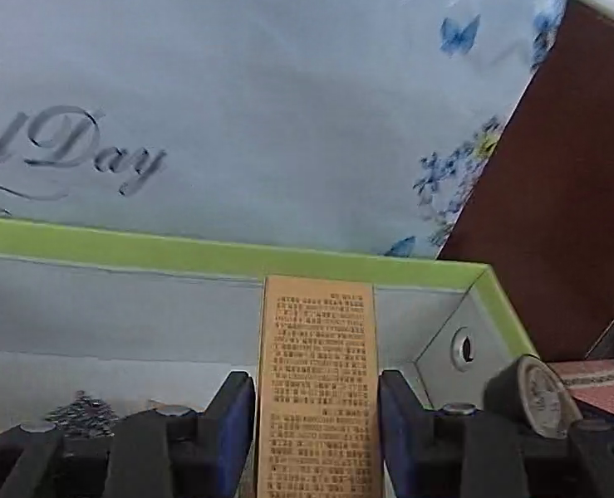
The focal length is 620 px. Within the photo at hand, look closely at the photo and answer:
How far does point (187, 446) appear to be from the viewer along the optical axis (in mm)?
102

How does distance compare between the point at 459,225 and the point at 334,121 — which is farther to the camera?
the point at 459,225

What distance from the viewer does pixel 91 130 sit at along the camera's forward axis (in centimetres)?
21.9

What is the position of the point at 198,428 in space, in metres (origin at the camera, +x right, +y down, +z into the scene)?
(-0.019, 0.032, 0.106)

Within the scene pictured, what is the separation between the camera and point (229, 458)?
4.18 inches

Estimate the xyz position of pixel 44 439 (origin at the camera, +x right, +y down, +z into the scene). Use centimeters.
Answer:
(-4.2, 3.1, 8.9)

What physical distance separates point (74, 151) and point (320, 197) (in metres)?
0.11

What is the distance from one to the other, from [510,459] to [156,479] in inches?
2.01

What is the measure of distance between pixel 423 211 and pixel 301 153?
75 millimetres

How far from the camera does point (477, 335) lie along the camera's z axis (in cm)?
32.3

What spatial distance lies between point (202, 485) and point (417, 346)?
27.5 cm

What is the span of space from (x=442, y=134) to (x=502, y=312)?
0.330 feet

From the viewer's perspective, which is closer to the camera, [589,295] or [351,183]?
[351,183]

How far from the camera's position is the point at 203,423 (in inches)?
4.25

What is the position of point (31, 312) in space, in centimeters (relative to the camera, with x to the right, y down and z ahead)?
(-12.6, 3.0, 26.3)

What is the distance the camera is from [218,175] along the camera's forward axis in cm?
25.0

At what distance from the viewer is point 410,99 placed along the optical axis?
0.25 meters

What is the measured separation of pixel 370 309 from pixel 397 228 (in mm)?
147

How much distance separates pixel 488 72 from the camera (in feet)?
0.83

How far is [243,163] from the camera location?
0.25 meters

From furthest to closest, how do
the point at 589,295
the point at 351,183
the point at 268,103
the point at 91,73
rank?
the point at 589,295
the point at 351,183
the point at 268,103
the point at 91,73

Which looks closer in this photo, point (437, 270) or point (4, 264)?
point (4, 264)

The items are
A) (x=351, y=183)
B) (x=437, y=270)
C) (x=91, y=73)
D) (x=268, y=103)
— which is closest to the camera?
(x=91, y=73)
